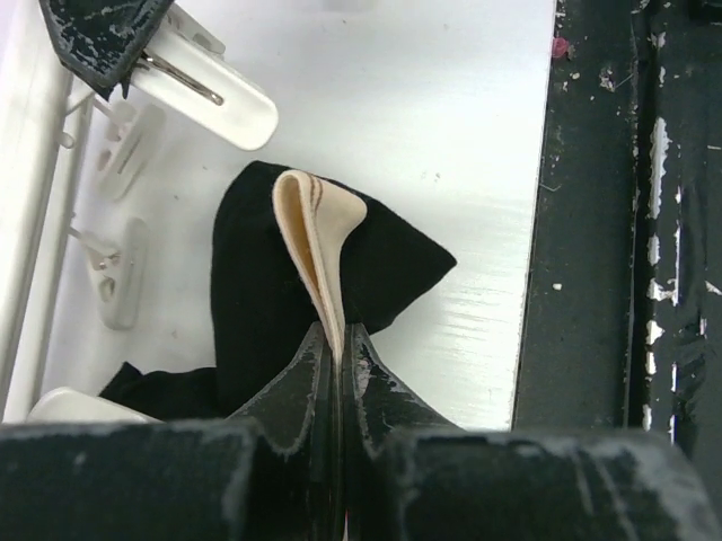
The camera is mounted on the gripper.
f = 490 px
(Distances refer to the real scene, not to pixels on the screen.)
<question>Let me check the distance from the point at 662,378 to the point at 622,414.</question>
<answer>1.0 inches</answer>
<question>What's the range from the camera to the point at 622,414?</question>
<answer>7.9 inches</answer>
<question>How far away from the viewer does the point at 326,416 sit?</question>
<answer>3.2 inches</answer>
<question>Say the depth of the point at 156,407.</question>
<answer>7.5 inches</answer>
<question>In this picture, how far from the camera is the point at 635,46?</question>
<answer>9.8 inches</answer>
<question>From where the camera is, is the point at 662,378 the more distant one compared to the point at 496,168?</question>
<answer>nope</answer>
